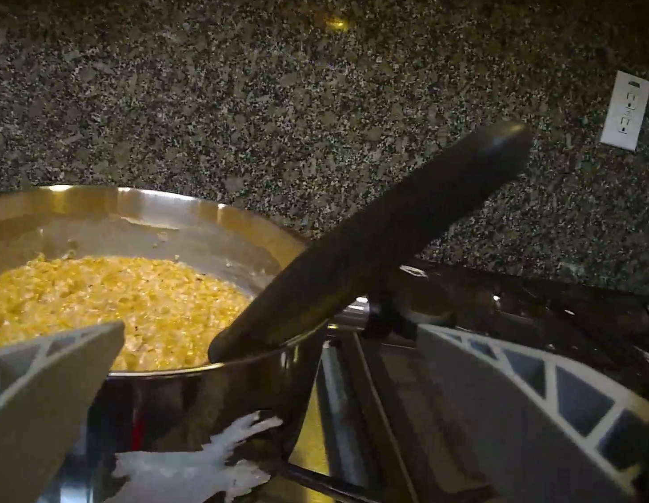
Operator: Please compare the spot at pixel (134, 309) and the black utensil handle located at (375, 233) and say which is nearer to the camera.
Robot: the black utensil handle located at (375, 233)
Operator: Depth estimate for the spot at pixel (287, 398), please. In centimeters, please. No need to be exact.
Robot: about 16 centimeters
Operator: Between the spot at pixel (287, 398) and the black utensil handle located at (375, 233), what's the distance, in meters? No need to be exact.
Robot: about 0.09 meters
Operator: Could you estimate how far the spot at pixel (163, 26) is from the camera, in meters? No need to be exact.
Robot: about 0.54 meters
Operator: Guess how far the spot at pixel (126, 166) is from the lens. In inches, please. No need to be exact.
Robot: about 23 inches
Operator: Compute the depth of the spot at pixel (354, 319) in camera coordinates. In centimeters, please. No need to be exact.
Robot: about 21 centimeters
